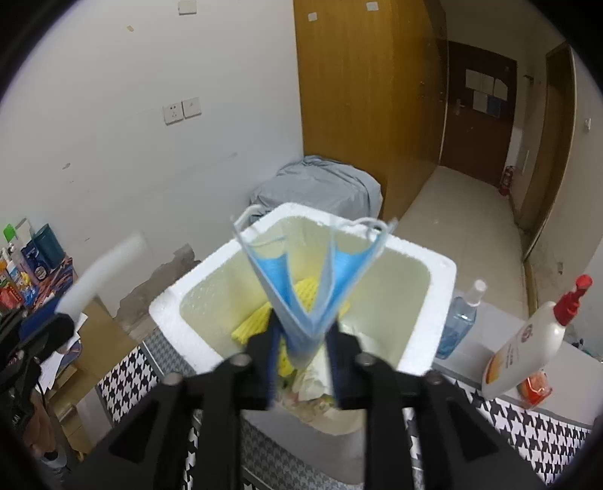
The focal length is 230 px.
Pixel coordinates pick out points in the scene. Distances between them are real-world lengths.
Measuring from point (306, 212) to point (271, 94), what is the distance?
1.16 meters

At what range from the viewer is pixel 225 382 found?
0.06m

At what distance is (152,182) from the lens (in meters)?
0.77

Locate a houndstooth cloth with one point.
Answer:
[509, 414]

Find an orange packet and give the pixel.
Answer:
[534,387]

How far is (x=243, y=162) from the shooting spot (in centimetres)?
110.5

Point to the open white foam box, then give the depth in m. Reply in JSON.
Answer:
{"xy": [426, 253], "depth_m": 0.169}

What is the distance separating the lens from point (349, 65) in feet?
2.86

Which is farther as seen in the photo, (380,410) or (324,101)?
(324,101)

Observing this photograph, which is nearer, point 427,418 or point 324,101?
point 427,418

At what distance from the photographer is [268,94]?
100.4 centimetres

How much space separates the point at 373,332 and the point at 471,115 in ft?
11.83

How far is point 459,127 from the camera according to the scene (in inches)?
92.20

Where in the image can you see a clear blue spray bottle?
(458, 316)

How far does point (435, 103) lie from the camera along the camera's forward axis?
1.69 m

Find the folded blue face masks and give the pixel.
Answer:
(303, 336)

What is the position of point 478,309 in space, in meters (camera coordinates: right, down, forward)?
(0.290, 0.087, 0.292)

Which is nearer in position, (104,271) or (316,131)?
(104,271)

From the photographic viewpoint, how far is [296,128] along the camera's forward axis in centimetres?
128.4

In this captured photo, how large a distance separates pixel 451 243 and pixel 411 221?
40.3 cm

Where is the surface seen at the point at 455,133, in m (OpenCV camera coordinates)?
(2.228, -1.786, 2.461)

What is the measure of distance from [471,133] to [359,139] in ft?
8.65
